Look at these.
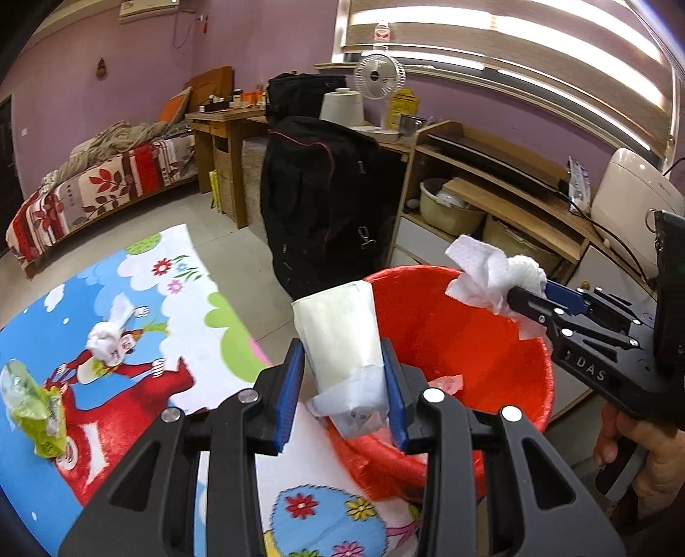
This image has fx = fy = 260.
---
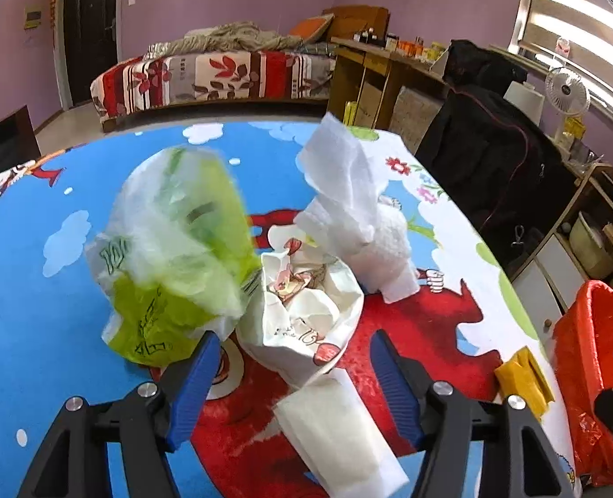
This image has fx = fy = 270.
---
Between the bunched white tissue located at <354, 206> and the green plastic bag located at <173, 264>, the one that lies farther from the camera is the bunched white tissue.
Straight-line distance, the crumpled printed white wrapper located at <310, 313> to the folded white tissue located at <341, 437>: 6 cm.
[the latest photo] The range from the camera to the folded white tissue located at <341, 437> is 10 cm.
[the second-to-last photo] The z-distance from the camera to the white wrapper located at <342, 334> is 11 cm.
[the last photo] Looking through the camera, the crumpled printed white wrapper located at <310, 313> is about 14 cm away.
